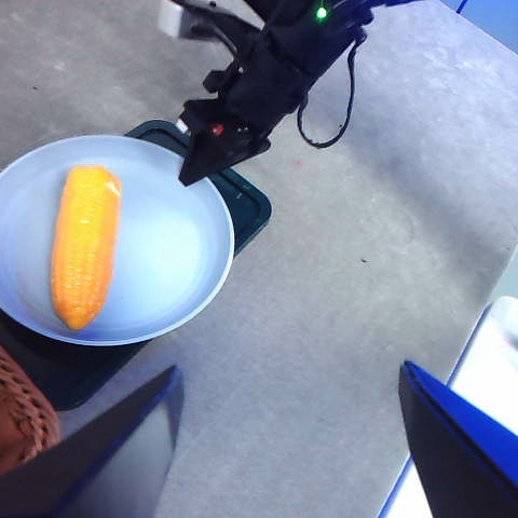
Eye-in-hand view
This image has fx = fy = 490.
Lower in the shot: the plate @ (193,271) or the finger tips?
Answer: The finger tips are lower in the shot.
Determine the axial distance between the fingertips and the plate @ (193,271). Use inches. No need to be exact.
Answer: About 12 in.
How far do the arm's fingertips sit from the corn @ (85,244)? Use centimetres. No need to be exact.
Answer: About 31 cm from the corn @ (85,244).
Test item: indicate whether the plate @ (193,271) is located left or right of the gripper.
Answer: The plate @ (193,271)? left.
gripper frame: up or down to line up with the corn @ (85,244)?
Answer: It's down in the gripper's frame.
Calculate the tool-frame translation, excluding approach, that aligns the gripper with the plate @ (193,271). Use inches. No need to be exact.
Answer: It's 4 in left and 4 in down.
